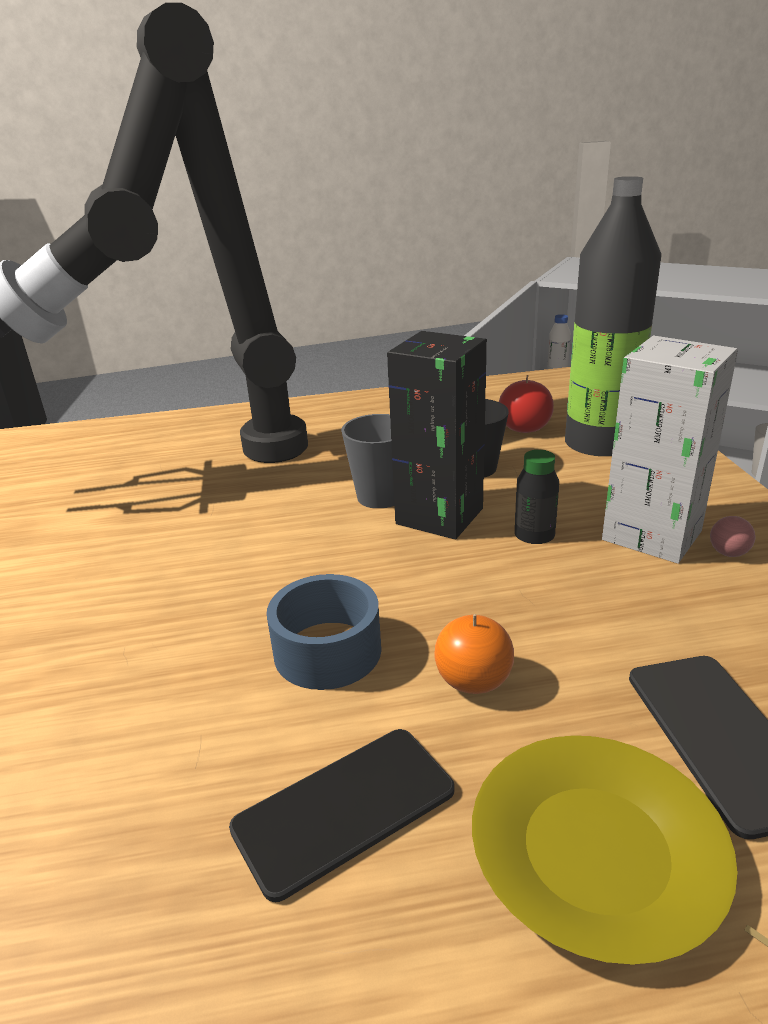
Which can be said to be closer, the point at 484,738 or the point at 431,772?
the point at 431,772

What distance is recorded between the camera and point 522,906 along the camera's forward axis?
423 mm

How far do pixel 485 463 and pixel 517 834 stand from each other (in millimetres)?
483

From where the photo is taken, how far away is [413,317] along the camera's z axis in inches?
168.90

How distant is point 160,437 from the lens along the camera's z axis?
1.037m

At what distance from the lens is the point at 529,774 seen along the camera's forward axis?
505mm

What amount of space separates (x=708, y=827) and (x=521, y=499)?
360mm

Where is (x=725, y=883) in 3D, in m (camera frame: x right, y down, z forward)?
(0.196, 0.213, 0.428)

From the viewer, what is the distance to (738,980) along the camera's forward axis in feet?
1.307

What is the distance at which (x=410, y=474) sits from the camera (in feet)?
2.515

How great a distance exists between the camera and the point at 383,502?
83.6 centimetres

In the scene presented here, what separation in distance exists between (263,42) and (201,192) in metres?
3.234

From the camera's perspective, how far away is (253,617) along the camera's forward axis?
68.4 cm

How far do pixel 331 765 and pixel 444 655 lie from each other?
11.6cm

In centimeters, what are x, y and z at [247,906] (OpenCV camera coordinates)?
(-8.2, 23.6, 44.7)

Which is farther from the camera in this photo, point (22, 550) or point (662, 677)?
point (22, 550)

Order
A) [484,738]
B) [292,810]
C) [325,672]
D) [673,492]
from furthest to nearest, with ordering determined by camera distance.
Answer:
[673,492]
[325,672]
[484,738]
[292,810]

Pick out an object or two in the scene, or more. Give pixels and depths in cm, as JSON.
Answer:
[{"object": "phone", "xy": [713, 736], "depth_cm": 53.0}]
